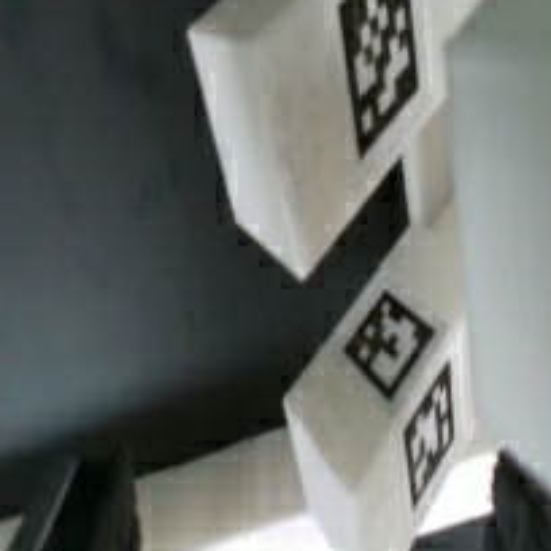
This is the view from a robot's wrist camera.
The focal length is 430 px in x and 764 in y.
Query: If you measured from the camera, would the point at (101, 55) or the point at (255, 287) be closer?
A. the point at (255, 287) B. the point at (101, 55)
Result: B
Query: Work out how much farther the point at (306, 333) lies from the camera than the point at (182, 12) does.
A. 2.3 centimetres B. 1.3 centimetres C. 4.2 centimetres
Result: C
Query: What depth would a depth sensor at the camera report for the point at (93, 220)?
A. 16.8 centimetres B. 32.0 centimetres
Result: A
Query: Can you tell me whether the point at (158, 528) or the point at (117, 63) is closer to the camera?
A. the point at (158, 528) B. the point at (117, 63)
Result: B
